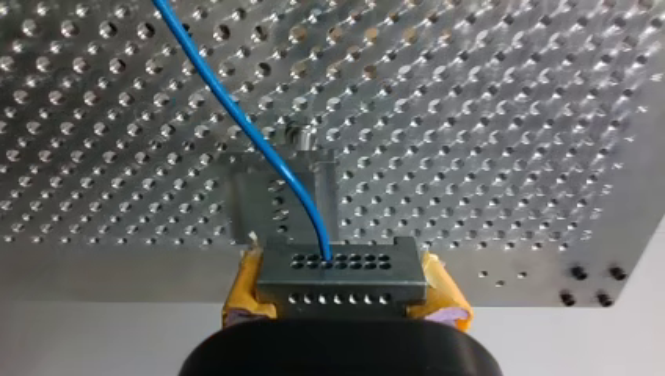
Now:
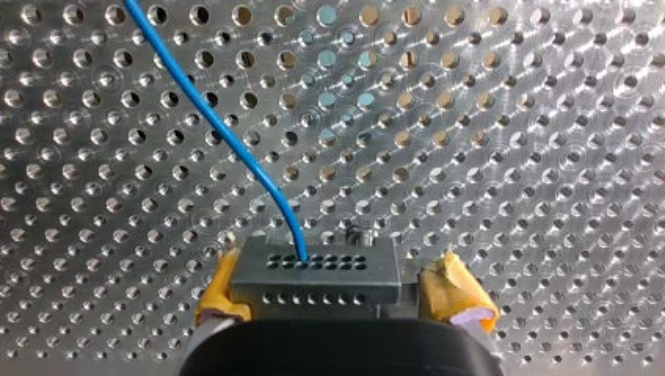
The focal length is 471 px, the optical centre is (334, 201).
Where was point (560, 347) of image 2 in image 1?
[485, 234]
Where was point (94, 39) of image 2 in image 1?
out of view
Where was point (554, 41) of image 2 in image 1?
out of view
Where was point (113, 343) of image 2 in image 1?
[104, 229]
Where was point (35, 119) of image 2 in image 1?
out of view
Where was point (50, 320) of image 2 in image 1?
[42, 208]
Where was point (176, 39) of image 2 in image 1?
out of view
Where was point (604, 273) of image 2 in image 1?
[528, 171]
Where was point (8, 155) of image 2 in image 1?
out of view
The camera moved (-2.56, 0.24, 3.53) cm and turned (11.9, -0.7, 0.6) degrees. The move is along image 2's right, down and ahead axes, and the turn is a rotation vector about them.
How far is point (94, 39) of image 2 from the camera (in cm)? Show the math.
In image 1: out of view, so can't triangulate
Estimated depth ≈ 23.4 cm
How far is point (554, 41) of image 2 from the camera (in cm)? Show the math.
In image 1: out of view, so can't triangulate
Estimated depth ≈ 23.1 cm
